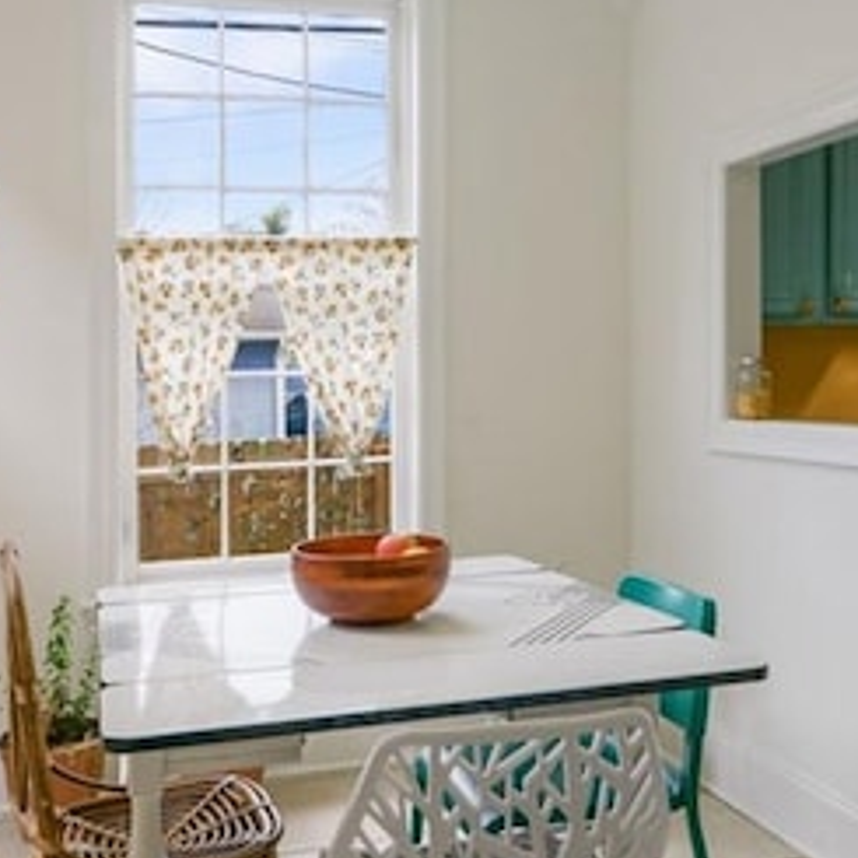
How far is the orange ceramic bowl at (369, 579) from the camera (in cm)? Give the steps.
Edges: (289, 571), (449, 571)
Physical size ~ 28.8 cm
Size in pixels = 449 - 289 = 160 px
Focal length ~ 1100 px
Depth = focal length * physical size / size in pixels = 1100 * 28.8 / 160 = 198.0 cm
